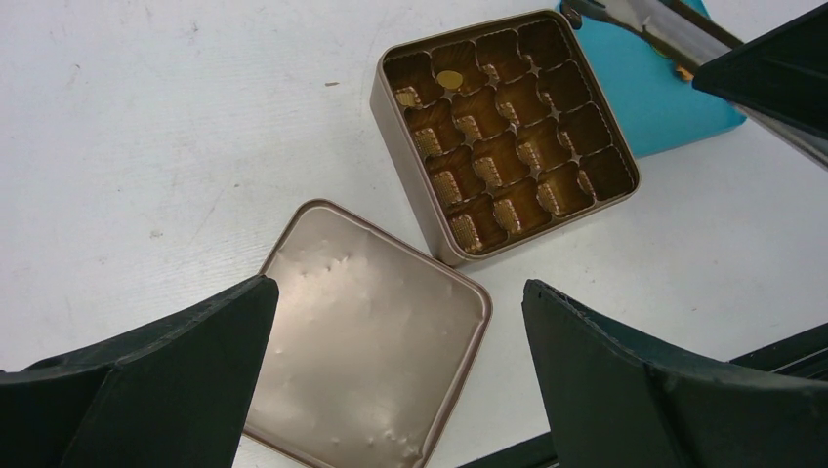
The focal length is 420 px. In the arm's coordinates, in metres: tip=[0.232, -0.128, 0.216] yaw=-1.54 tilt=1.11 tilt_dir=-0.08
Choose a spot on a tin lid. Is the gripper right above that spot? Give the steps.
Tin lid: pixel (381, 322)
Spot straight below the gripper: (353, 311)
Gap right in the picture ~ 0.024 m
Gap up in the picture ~ -0.009 m
Picture right, in the arm's axes = (cos(yaw), sin(yaw)) = (cos(-1.54), sin(-1.54)) = (0.031, -1.000)
Picture up, in the arm's axes = (-sin(yaw), cos(yaw)) = (1.000, 0.031)
Move = gap right * picture right + gap up * picture up = 0.024 * (0.031, -1.000) + (-0.009) * (1.000, 0.031) = (-0.008, -0.024) m
Target = tip + move = (0.232, -0.128) + (-0.008, -0.024) = (0.224, -0.152) m
Distance to move = sqrt((-0.008)**2 + (-0.024)**2) = 0.025 m
Lined up (within 0.02 m)? 0.025 >= 0.02, so no
